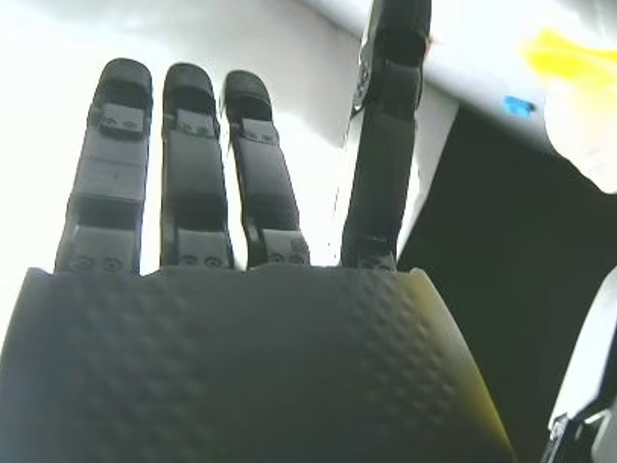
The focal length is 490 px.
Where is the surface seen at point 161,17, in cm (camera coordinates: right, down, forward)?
(-9.2, -13.5, 31.5)

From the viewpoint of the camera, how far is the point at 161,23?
1.038 ft

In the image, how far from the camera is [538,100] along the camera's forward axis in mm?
414

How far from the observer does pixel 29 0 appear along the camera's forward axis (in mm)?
271

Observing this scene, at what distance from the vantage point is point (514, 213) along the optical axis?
0.718 metres

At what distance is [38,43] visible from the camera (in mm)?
280

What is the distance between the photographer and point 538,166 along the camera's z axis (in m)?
0.726

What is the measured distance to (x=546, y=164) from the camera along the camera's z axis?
72.4 centimetres

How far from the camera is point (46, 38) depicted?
28.2 cm

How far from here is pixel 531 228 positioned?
0.711 m

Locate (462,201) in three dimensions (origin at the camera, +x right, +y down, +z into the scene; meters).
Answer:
(0.233, -0.046, 0.715)

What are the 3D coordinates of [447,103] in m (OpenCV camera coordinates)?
(0.174, -0.160, 0.595)
